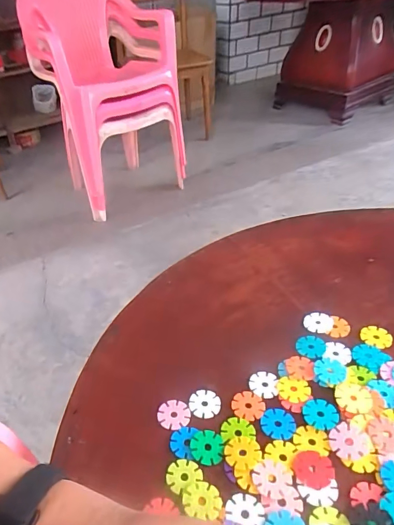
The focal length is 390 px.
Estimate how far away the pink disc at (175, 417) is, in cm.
39.6
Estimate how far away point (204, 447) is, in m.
0.36
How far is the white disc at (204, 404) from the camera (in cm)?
40.2
